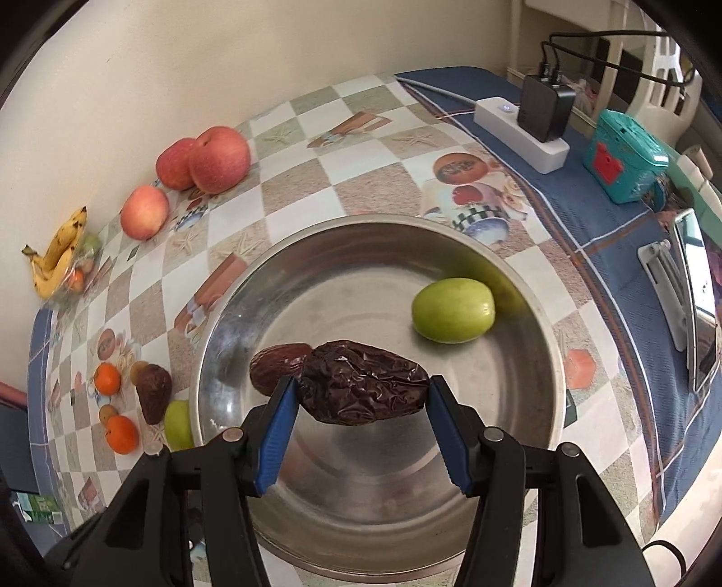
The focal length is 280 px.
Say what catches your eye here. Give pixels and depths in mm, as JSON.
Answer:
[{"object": "power strip", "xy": [516, 131], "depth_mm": 208}, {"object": "wrinkled dark date", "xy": [363, 381], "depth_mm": 105}, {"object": "green fruit", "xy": [451, 310], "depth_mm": 147}]

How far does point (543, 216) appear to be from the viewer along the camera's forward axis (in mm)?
189

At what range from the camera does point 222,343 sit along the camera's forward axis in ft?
0.583

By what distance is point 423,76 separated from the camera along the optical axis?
31.3 cm

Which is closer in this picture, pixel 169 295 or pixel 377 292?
pixel 377 292

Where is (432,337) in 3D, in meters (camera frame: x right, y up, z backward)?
(0.043, -0.016, -0.159)

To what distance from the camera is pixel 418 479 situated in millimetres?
147

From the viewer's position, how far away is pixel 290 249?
0.605ft

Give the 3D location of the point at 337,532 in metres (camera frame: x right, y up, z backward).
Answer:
(-0.014, -0.141, -0.134)

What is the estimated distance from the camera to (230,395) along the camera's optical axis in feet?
0.575

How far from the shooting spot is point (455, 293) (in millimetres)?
149

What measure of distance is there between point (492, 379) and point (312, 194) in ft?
0.677

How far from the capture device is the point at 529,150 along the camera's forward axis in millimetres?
208

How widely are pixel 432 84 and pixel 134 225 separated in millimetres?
449

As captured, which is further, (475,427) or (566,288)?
(566,288)

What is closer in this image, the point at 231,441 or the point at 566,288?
the point at 231,441

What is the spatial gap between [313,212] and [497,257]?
0.149m

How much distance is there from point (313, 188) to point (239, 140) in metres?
0.117
